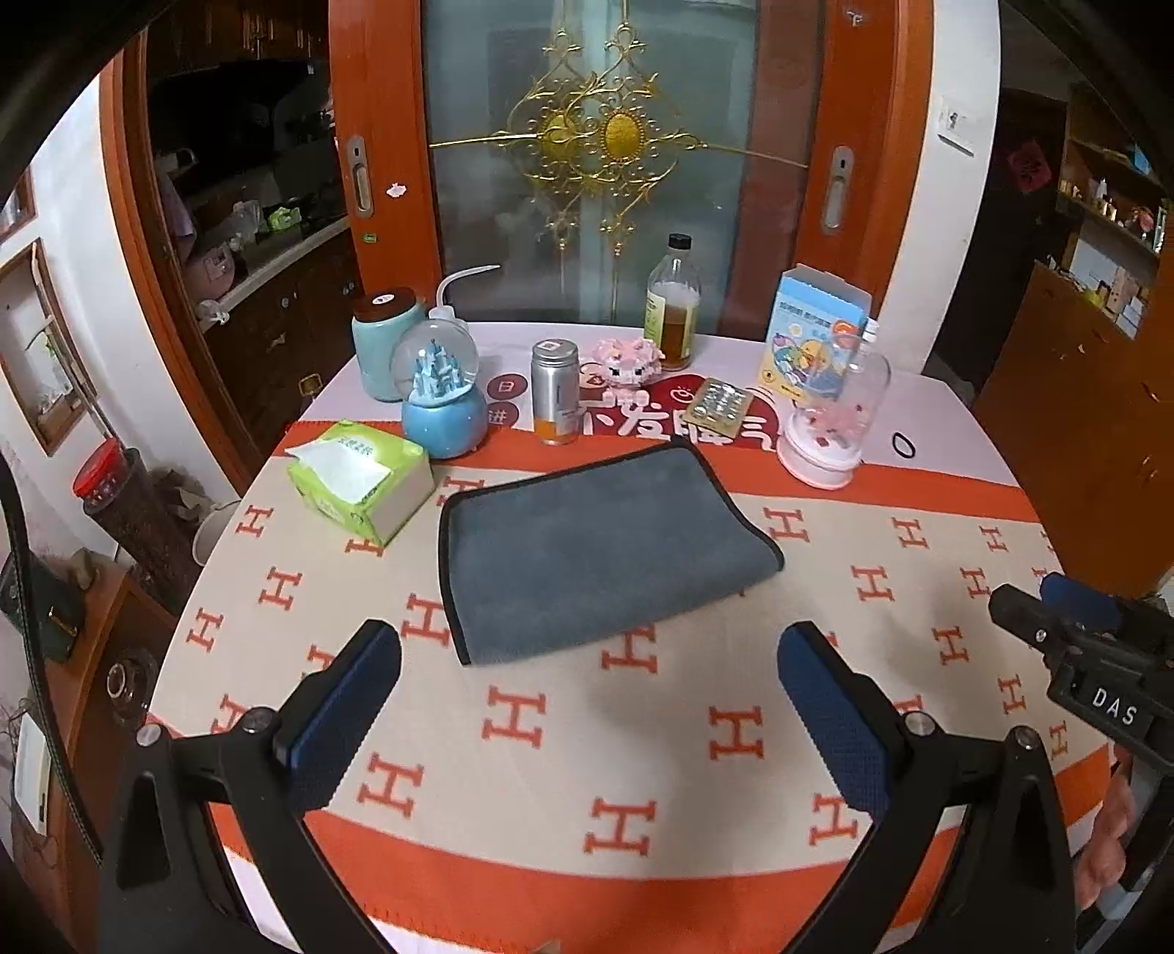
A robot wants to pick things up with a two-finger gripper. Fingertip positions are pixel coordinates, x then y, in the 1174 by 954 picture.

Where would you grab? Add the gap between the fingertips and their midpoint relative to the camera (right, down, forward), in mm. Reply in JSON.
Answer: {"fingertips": [[522, 376], [587, 374]], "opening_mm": 70, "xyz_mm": [-31, -132, 474]}

